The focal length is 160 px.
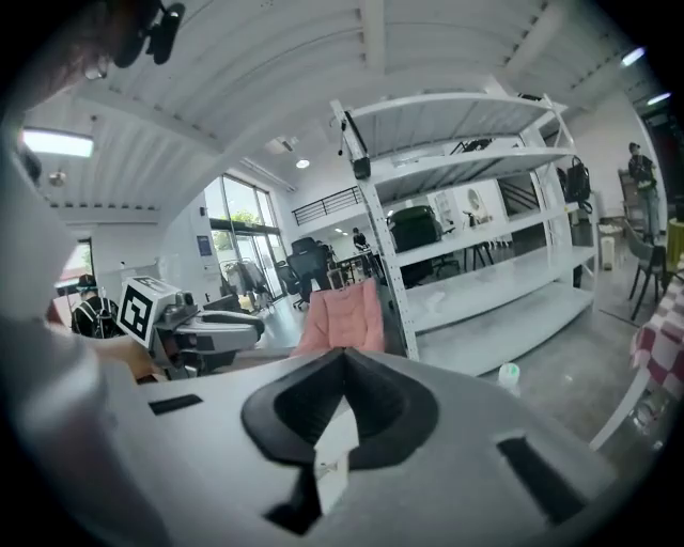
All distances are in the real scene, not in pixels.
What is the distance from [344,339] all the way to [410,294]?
0.656 meters

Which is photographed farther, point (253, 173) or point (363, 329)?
point (253, 173)

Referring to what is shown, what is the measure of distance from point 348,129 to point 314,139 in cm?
530.5

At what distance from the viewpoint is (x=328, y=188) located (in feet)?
21.502

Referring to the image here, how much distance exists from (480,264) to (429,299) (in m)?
2.304

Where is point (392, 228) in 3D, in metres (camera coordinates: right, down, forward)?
(0.304, -0.237, 0.963)

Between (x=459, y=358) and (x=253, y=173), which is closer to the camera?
(x=459, y=358)

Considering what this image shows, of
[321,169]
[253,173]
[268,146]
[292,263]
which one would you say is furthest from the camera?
[321,169]

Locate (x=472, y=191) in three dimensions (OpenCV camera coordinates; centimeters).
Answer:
(343.7, -198.3, 338.3)

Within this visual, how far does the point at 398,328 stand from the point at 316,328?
792mm

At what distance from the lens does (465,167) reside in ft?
2.674

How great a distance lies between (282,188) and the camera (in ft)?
21.774

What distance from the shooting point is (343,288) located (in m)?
1.459

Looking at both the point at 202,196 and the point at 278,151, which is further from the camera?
the point at 278,151

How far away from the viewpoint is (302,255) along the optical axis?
1.913 metres

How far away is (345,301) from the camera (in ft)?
4.550

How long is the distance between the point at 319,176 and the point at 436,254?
7.081 meters

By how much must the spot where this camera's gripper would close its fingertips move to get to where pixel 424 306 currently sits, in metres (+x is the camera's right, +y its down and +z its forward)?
(0.520, 0.201, 0.835)

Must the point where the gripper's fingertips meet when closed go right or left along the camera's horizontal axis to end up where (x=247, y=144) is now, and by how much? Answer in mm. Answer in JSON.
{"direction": "left", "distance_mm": 1079}

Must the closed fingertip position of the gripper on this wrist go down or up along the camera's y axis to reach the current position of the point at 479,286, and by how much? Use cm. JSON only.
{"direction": "down", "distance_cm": 9.3}

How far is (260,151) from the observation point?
410.4 centimetres

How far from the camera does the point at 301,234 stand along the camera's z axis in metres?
7.384

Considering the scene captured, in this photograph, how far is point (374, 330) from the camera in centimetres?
99.2

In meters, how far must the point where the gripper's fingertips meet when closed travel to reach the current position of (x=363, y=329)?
1.224

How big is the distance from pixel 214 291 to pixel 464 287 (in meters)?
3.884

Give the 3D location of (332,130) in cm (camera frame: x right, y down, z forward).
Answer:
(-35.8, -440.3, 432.0)

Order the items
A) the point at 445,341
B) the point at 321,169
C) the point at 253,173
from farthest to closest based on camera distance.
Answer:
the point at 321,169, the point at 253,173, the point at 445,341
